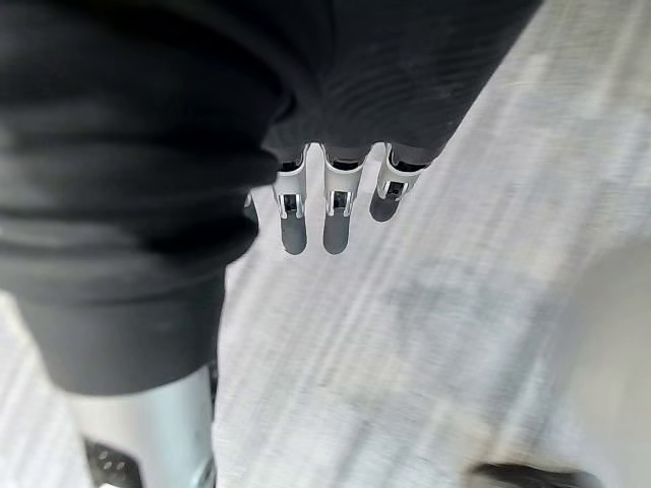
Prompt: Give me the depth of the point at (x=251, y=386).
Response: 25.4 inches

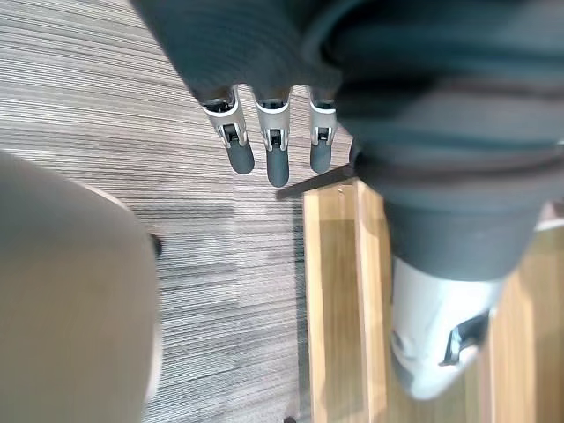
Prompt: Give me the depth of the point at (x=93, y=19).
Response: 18.4 inches

